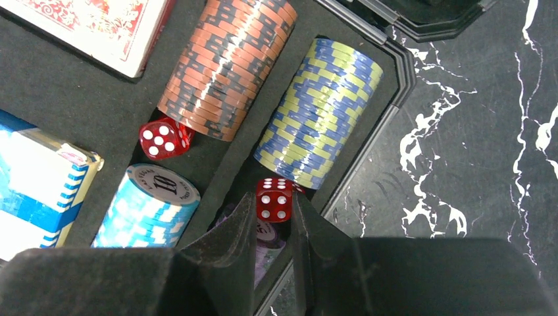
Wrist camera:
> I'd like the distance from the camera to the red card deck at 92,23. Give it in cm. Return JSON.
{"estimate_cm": 12}
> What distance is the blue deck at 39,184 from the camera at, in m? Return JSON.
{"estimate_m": 0.13}
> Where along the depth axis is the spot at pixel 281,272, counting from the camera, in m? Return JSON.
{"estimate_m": 0.17}
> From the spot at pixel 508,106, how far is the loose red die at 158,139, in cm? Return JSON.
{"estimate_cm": 24}
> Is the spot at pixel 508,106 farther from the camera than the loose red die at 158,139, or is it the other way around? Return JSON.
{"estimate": "spot at pixel 508,106"}
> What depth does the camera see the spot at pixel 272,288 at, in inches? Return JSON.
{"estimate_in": 7}
